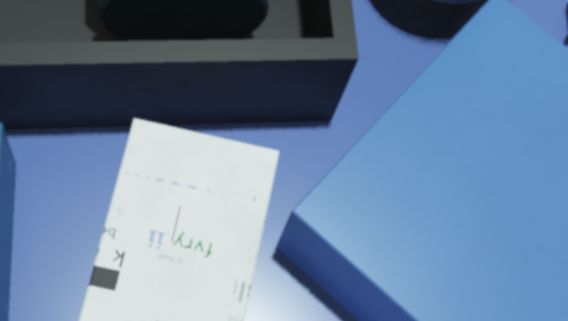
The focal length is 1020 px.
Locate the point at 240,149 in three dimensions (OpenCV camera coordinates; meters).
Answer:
(-0.019, -0.005, 0.440)

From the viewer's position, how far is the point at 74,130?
0.513 meters

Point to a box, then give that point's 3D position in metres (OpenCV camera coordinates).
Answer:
(513,224), at (0.104, 0.029, 0.460)

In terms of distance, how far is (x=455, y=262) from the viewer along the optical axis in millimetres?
451

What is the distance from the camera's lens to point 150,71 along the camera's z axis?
45.8 cm

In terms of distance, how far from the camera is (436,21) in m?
0.539

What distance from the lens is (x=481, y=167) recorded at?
0.468 metres

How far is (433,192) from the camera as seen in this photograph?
46.1 cm

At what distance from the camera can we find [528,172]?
47.0cm

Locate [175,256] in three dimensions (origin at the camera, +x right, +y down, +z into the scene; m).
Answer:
(-0.045, 0.039, 0.420)

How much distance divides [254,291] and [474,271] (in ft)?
0.359

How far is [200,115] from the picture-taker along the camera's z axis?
0.512 m

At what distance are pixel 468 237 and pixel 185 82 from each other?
14.7cm
